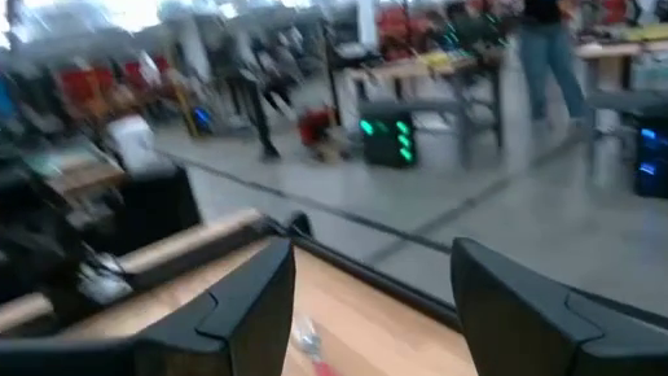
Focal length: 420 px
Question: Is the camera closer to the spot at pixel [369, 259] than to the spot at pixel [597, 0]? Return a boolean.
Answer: True

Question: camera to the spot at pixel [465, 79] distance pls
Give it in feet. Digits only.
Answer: 11.9

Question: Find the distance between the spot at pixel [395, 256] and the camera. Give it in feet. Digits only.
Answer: 7.8

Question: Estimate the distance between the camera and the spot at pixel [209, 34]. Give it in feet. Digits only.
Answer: 16.6

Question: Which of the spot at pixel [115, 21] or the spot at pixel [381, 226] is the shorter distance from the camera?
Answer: spot at pixel [381, 226]

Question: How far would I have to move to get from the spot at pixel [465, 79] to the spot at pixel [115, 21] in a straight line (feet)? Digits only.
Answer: 12.5

